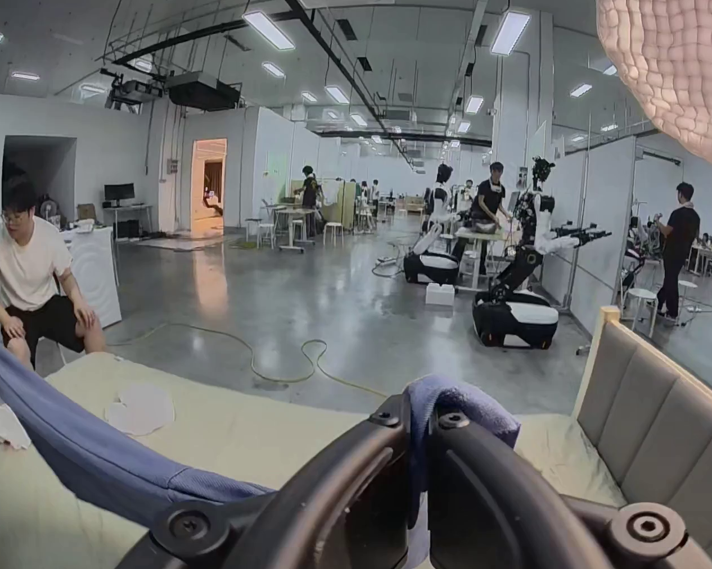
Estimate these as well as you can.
point (672, 427)-point (382, 18) closer to camera ... point (672, 427)
Euclidean point (259, 219)–point (672, 427) (metres) ... 6.86
farther from lens, point (231, 103) or point (305, 267) ... point (231, 103)
point (616, 268) depth (metres) ... 1.86
lens-to-point (374, 177) distance (metres) ... 6.66
